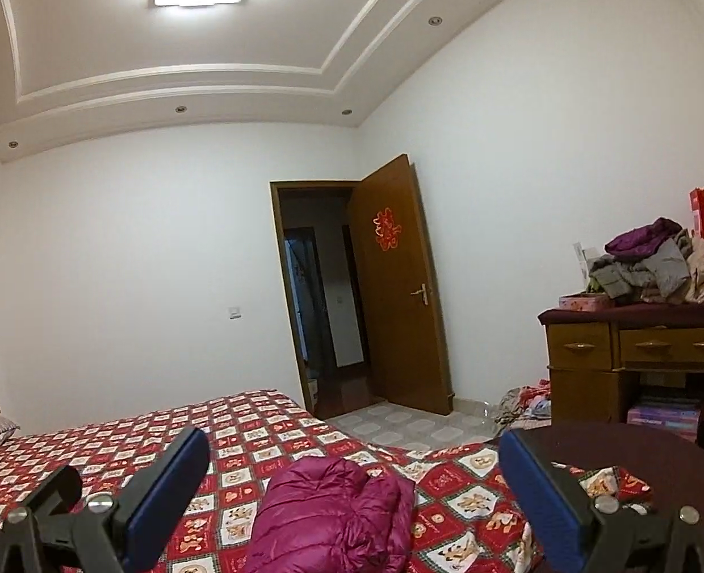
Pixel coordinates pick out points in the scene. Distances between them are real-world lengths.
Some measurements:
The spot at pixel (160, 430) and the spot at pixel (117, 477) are 474 millimetres apart.
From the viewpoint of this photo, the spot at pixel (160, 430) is 1180 millimetres away.
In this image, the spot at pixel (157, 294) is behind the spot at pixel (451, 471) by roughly 1734 millimetres.
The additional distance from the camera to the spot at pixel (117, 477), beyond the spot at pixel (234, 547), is 279 millimetres.
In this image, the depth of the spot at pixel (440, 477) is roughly 562 millimetres.
